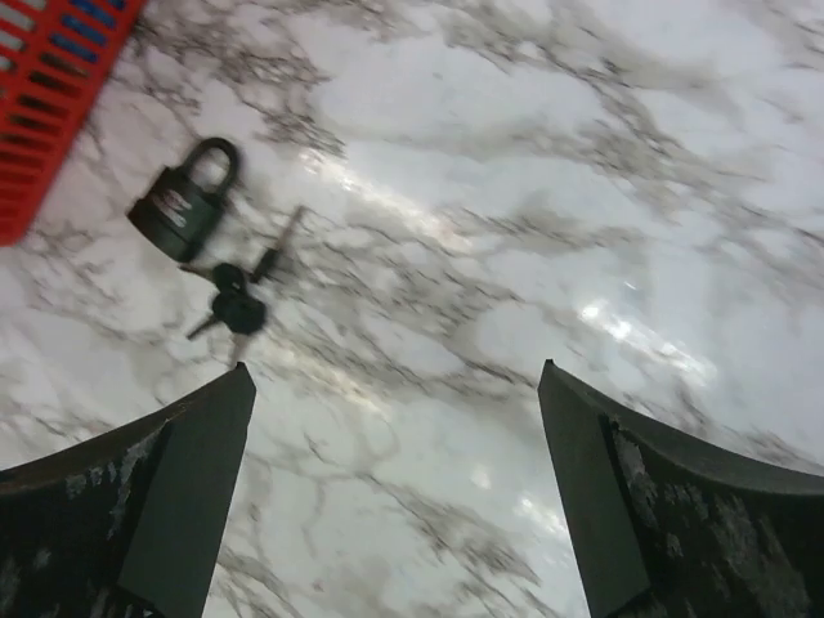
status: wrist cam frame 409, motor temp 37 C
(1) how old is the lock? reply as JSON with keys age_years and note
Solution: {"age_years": null, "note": "can't tell the lock's age from a photo"}
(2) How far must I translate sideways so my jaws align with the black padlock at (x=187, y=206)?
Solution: The left/right displacement of the black padlock at (x=187, y=206) relative to the tool tip is 0.150m to the left.
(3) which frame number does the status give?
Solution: frame 409
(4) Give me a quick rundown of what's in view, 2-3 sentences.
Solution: A dark padlock and a small bunch of keys lie on a white and grey marble-patterned surface. Part of a red slotted basket or crate shows in the top left corner. Two dark gripper fingers come in from the bottom left and bottom right.
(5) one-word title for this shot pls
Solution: Security
